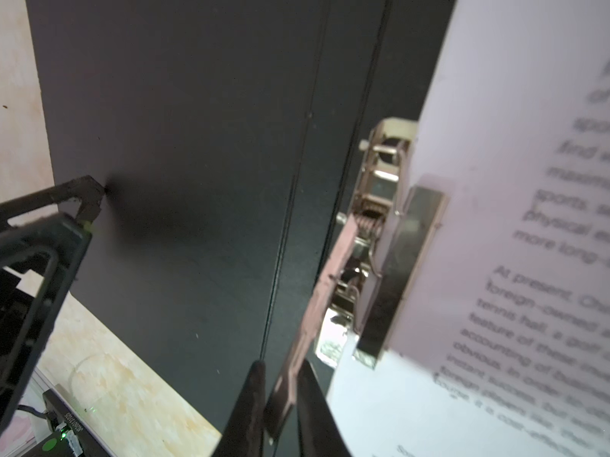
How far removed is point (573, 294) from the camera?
7.7cm

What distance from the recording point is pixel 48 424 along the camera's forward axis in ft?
1.133

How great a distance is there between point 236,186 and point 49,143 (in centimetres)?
19.8

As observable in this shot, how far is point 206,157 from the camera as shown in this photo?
0.121 metres

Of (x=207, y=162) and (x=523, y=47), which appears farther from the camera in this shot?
(x=207, y=162)

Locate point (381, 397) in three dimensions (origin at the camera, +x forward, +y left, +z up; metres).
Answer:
(0.107, -0.030, -0.064)

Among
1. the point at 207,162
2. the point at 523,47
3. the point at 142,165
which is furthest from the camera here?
the point at 142,165

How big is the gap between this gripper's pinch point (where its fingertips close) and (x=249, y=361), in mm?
57

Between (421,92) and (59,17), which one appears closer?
(421,92)

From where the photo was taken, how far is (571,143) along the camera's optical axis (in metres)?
0.070

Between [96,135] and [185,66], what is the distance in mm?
94

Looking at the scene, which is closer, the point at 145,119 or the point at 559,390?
the point at 559,390

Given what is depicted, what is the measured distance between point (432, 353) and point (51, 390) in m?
0.550

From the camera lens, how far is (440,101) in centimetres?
7.8

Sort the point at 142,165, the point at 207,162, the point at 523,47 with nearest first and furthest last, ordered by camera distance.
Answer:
1. the point at 523,47
2. the point at 207,162
3. the point at 142,165

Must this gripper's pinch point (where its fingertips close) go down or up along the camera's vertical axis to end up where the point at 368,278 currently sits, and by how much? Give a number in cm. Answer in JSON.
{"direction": "up", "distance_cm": 3.3}

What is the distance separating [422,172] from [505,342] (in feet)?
0.181

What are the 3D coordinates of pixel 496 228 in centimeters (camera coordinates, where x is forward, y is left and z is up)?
(8.0, -5.5, 0.0)

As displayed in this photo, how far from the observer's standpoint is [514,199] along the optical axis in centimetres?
7.7

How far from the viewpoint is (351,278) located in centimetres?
10.0

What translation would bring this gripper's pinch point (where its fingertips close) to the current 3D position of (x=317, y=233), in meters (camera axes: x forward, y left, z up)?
(0.013, -0.015, 0.049)

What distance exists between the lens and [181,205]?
135mm

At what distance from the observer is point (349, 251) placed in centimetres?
9.1

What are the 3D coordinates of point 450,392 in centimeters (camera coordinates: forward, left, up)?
(9.6, -5.1, -5.4)

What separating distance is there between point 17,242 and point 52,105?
0.502 feet

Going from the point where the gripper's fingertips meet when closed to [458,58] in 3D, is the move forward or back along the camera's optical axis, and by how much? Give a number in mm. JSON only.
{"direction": "back", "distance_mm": 18}

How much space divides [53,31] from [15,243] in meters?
0.154
